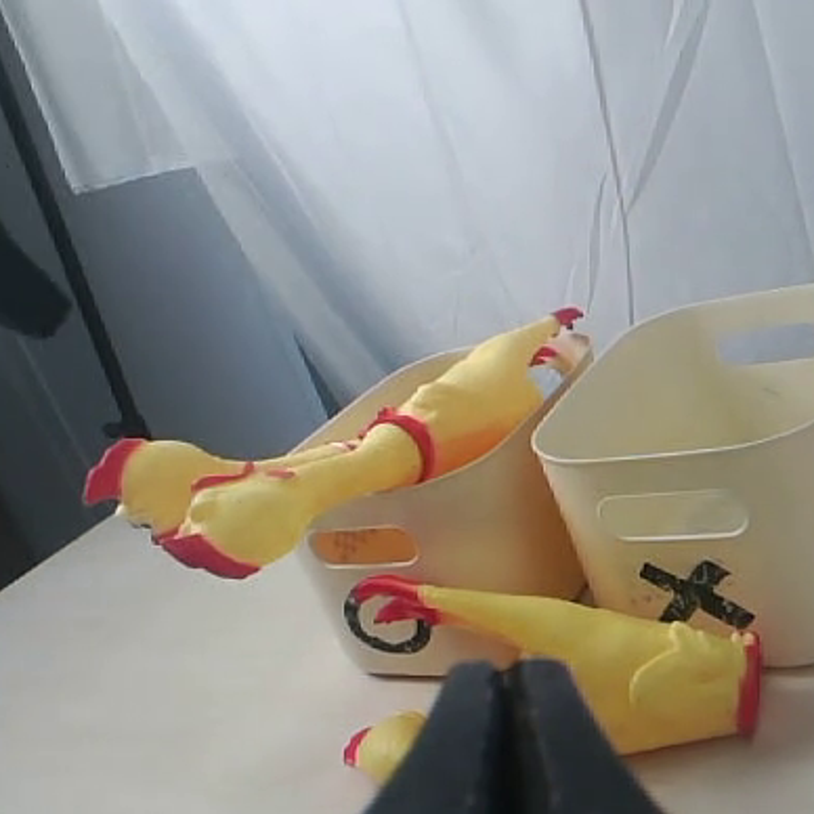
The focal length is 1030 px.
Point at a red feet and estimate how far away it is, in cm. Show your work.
Position in the image: (105, 477)
Edges: (93, 505), (128, 438)
Size in pixels = √((128 − 93)² + (505 − 438)²) = 76 px
Physical size ≈ 4.0 cm
Distance from the camera = focal length × physical size / size in pixels = 1030 × 4.0 / 76 = 54.2 cm
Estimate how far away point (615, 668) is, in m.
0.511
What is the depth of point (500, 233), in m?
0.952
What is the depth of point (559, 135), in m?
0.872
